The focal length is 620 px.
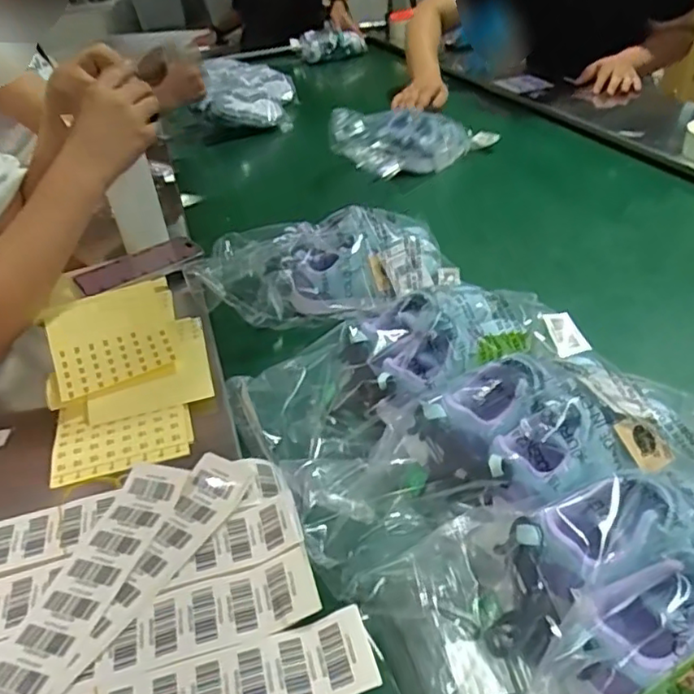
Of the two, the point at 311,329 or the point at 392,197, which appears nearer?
the point at 311,329

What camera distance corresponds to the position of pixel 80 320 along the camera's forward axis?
645 millimetres

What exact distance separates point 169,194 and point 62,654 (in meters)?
0.95

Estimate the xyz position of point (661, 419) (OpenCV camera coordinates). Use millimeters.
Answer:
(231, 54, 455)

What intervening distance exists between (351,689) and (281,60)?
77.36 inches

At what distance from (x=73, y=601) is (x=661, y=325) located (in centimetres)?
59.7

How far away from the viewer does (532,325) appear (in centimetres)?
56.3

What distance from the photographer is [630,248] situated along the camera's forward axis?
2.642 feet

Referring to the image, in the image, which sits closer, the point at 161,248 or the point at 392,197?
the point at 161,248

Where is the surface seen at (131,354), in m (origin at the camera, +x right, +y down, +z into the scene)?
(-0.221, 0.008, 0.633)

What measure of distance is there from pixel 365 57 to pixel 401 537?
1.68 meters

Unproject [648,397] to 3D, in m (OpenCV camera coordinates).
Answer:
(0.231, 0.039, 0.474)

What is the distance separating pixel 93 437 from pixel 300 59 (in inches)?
62.00

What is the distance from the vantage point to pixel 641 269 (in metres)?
0.76

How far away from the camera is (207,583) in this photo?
16.70 inches

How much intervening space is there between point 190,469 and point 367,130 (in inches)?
29.69

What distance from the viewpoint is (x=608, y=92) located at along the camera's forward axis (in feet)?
4.02

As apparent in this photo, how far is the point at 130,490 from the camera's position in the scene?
494mm

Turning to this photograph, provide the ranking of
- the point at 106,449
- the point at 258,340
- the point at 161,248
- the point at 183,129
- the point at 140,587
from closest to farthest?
the point at 140,587 → the point at 106,449 → the point at 258,340 → the point at 161,248 → the point at 183,129

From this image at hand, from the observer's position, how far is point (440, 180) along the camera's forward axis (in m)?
1.06

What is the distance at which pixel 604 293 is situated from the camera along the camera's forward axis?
27.88 inches

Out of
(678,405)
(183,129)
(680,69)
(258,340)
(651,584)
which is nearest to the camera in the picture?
(651,584)
